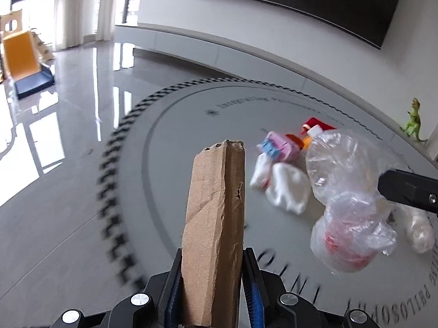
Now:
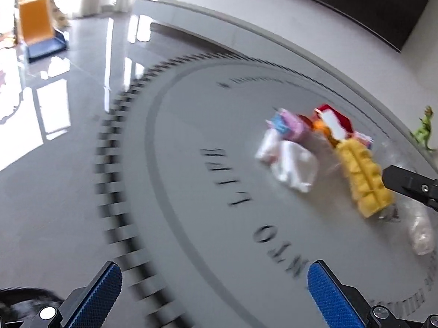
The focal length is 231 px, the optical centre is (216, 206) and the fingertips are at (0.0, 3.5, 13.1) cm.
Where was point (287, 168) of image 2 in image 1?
[280, 191]
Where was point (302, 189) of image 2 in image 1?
[297, 210]
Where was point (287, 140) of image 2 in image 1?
[278, 162]
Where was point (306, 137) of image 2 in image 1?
[297, 156]
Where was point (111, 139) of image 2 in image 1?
[109, 176]
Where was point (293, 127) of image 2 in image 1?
[282, 149]
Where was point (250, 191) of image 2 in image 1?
[247, 219]
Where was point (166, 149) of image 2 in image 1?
[163, 185]
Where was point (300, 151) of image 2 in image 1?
[292, 172]
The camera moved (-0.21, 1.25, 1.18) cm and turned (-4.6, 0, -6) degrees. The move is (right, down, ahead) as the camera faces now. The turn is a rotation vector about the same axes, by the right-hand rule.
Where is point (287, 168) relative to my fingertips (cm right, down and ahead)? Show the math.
Match in image 1: (280, 191)
Lens distortion: too large to triangulate
Estimated depth ≈ 25.2 cm
Right of the camera ≈ 8.1 cm
Down from the camera ≈ -4.4 cm
Offset = (right, down, depth) − fingertips = (8.1, -4.4, 25.2) − (0.0, 3.5, 13.1) = (8.1, -7.9, 12.1) cm
Would the fingertips close on that exact spot? no
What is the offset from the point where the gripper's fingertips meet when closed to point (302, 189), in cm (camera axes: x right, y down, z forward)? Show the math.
Match in image 1: (297, 210)
Lens distortion: too large to triangulate
Estimated depth ≈ 24.8 cm
Right of the camera ≈ 9.8 cm
Down from the camera ≈ -2.0 cm
Offset = (right, down, depth) − fingertips = (9.8, -2.0, 24.8) − (0.0, 3.5, 13.1) = (9.8, -5.5, 11.7) cm
Would the fingertips close on that exact spot? no
